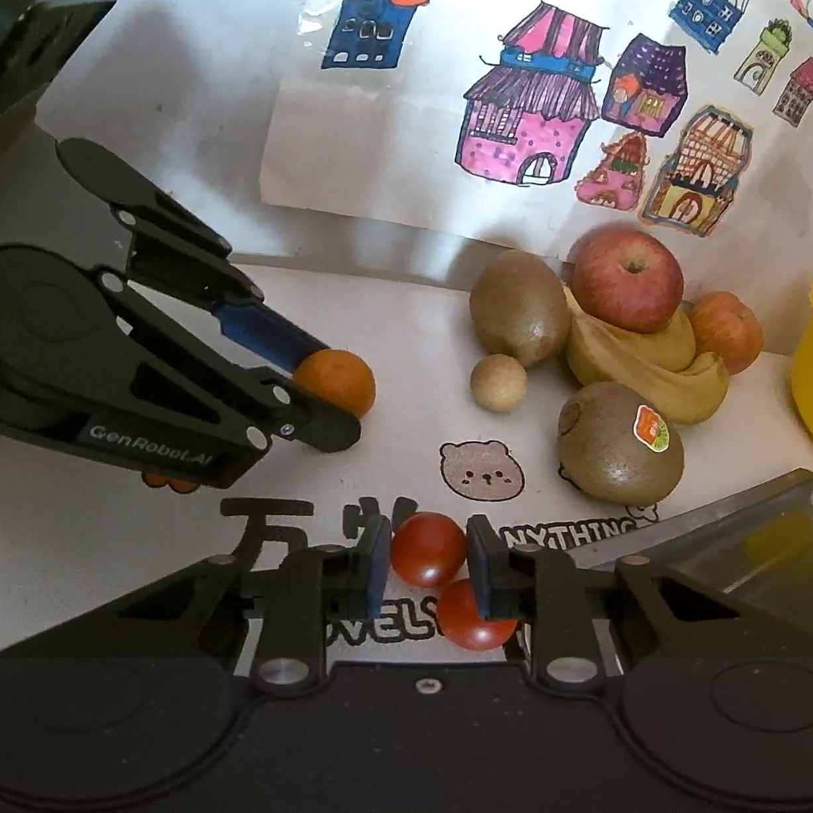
### Consider two statements: the brown fruit at pixel (x=520, y=311) is to the right of the orange at pixel (x=340, y=377), and the brown fruit at pixel (x=520, y=311) is to the left of the orange at pixel (x=340, y=377). Which statement fails, the first claim or the second claim?
(1) the first claim (2) the second claim
2

### Does the small red tomato at pixel (x=428, y=549) fall short of being as far from the camera as the smaller apple at pixel (x=728, y=329)?
(1) no (2) yes
2

### To shift a zoomed-in viewing window from the large red apple at pixel (x=626, y=282) over to the small red tomato at pixel (x=428, y=549), would the window move right or left?
(1) left (2) right
1

### If the orange at pixel (x=340, y=377) were moved to exactly where the smaller apple at pixel (x=728, y=329) is, would it look bigger in the photo?
(1) no (2) yes
1

### Reading the image line by line, starting at the top like a page of text, which of the small red tomato at pixel (x=428, y=549) or the orange at pixel (x=340, y=377) comes earlier?
(1) the orange (2) the small red tomato
1

### Which way, left or right, would the smaller apple at pixel (x=728, y=329) travel in the picture if someone kicked it straight at the orange at pixel (x=340, y=377)?
(1) left (2) right
1

